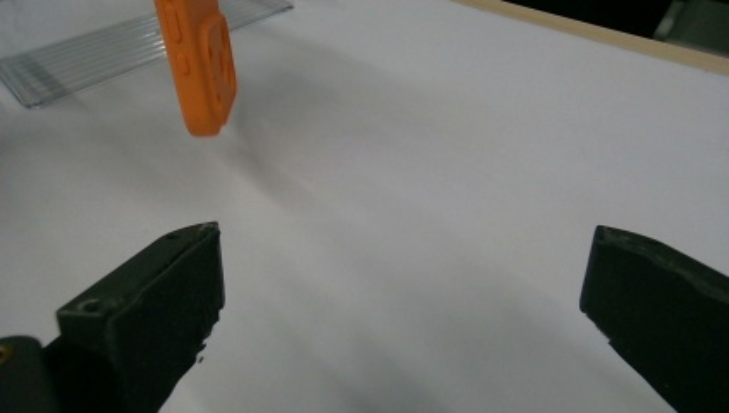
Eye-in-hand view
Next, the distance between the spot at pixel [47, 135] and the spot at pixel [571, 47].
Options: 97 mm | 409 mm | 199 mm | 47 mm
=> 409 mm
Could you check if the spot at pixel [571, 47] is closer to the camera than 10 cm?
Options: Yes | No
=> No
